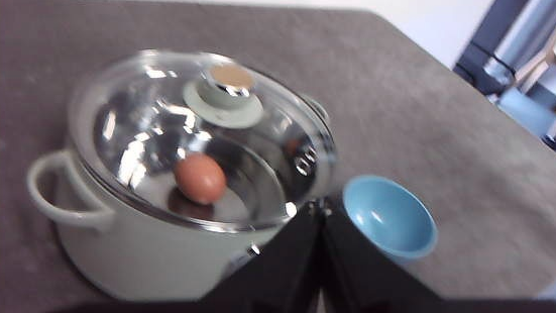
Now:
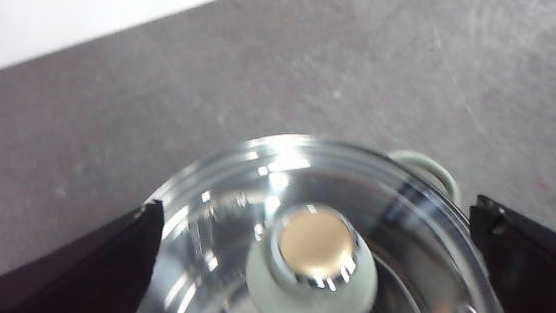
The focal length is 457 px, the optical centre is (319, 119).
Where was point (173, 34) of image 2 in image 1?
[145, 11]
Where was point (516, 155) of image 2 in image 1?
[384, 152]
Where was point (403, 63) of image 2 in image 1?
[320, 79]
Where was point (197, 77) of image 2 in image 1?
[158, 42]
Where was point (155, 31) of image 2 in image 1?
[132, 5]
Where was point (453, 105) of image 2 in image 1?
[349, 113]
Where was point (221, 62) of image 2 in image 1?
[180, 38]
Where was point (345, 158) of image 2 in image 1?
[260, 79]
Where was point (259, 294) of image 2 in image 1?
[189, 100]
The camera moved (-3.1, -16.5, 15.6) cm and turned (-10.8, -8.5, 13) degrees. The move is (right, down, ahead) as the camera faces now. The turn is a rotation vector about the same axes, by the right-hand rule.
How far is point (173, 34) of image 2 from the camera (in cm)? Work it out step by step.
Match in image 1: (145, 11)
Lens distortion: small
With the camera's turn undone = (145, 11) rotated by (10.8, 8.5, -13) degrees = (182, -41)
Shift in y = -41 − 34 = -75 px
Pixels from centre = -41 − 119 = -160 px
Depth = (focal length × move down − pixels from centre × move ahead) / shift = (457 × (-16.5) − (-160) × 15.6) / (-75) = (-7540.5 − (-2496)) / (-75) = -5044.5 / (-75) = 67.3 cm
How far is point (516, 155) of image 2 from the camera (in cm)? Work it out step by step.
Match in image 1: (384, 152)
Lens distortion: small
With the camera's turn undone = (384, 152) rotated by (10.8, 8.5, -13) degrees = (452, 42)
Shift in y = 42 − 155 = -113 px
Pixels from centre = 42 − 119 = -77 px
Depth = (focal length × move down − pixels from centre × move ahead) / shift = (457 × (-16.5) − (-77) × 15.6) / (-113) = (-7540.5 − (-1201.2)) / (-113) = -6339.3 / (-113) = 56.1 cm
